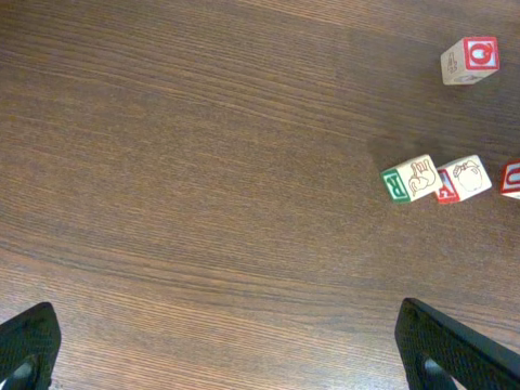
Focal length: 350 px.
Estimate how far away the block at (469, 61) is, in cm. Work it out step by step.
Physical span ≈ 4.1 cm
Endpoints: (468, 37), (471, 83)
Apparent span = √((471 - 468)² + (83 - 37)²) = 46 px
Depth = focal length · physical span / apparent span = 350 · 4.1 / 46 = 31.2 cm
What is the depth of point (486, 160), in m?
0.322
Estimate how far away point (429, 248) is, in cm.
31.2
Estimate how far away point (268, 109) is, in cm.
31.9
